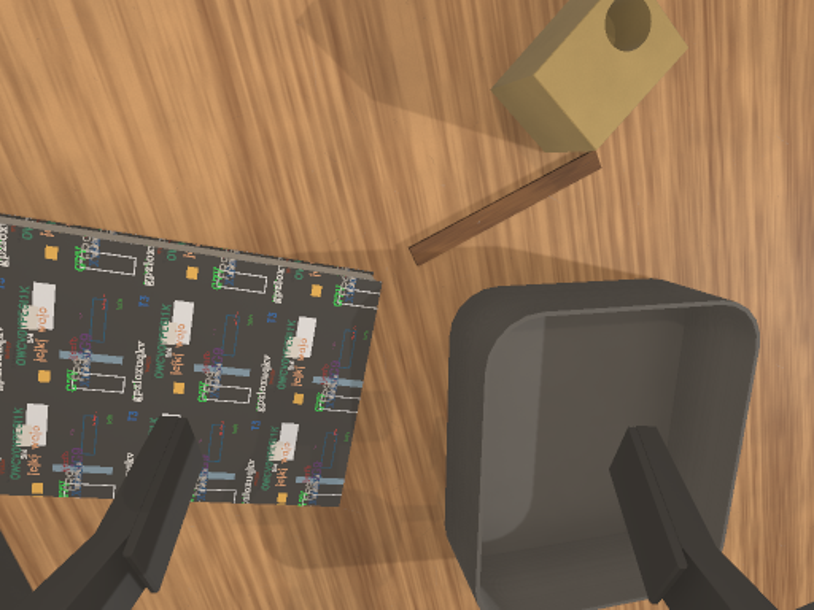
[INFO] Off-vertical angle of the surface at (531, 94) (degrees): 0
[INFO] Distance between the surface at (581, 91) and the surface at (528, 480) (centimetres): 27
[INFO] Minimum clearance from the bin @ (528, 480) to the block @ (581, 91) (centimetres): 9
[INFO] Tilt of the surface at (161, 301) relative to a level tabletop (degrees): 0
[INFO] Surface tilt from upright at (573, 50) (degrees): 90
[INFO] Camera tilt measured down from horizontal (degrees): 70
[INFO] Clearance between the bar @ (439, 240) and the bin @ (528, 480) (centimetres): 4
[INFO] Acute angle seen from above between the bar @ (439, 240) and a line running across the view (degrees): 26
